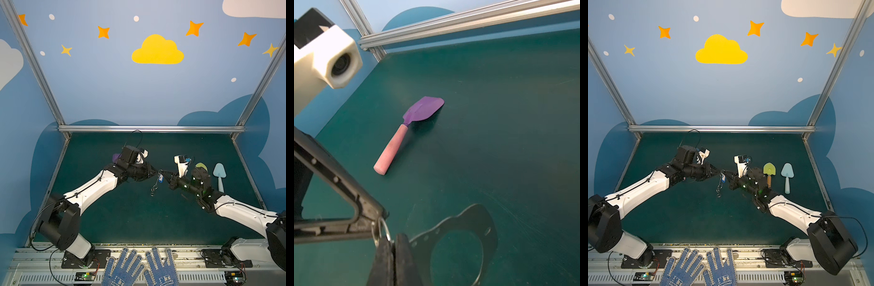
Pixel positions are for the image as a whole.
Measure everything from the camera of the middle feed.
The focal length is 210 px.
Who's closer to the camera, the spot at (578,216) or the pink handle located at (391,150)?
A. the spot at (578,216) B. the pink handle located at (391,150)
A
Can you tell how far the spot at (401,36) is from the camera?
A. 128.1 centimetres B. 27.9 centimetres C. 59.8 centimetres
C
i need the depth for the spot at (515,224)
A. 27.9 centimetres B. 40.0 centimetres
A
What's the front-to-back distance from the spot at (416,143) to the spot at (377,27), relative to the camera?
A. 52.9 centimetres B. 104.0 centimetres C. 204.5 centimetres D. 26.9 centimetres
D
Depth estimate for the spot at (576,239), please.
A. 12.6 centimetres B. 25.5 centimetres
B
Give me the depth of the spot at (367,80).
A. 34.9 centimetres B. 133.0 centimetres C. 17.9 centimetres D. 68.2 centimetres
D
